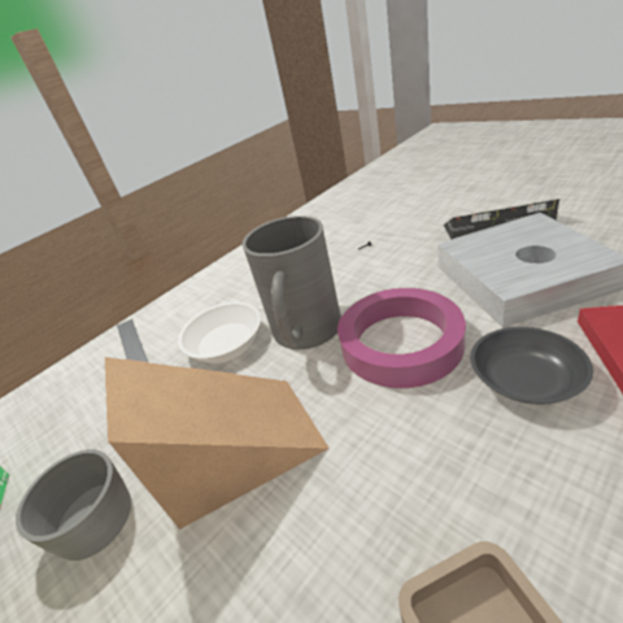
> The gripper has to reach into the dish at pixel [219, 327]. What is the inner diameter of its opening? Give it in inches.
3.1in
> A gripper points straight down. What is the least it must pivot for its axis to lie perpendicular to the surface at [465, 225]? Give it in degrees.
90°
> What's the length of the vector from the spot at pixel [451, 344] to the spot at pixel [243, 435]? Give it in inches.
6.7in
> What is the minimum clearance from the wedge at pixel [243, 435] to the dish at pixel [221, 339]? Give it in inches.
1.8in
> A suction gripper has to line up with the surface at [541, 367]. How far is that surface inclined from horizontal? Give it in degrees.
1°
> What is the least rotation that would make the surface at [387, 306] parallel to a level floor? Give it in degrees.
90°
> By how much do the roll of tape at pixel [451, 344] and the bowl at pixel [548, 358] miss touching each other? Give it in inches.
0.3in
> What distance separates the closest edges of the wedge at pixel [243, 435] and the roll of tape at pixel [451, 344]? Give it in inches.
2.0in
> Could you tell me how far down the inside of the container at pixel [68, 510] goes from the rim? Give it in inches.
1.4in
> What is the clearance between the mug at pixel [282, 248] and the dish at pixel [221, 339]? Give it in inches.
0.3in
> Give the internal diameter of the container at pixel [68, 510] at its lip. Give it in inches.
2.3in
